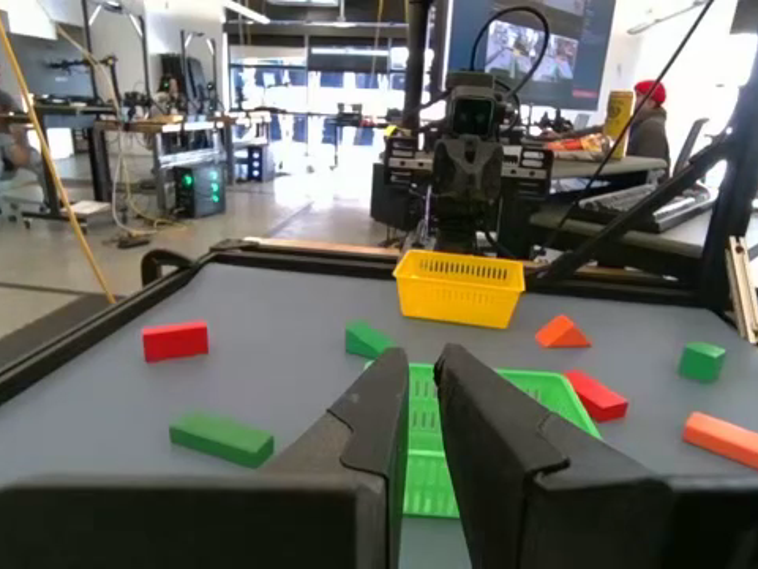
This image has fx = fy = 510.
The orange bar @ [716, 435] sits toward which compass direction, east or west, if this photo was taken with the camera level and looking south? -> west
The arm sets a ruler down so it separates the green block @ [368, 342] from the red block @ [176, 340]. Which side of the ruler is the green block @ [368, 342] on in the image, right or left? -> right
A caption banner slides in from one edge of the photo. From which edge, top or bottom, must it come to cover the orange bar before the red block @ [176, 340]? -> bottom
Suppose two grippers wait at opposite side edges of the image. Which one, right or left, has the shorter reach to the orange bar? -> right
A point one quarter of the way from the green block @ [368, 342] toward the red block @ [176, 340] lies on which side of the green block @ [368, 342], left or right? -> left
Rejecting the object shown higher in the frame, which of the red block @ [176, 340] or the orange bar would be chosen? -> the orange bar
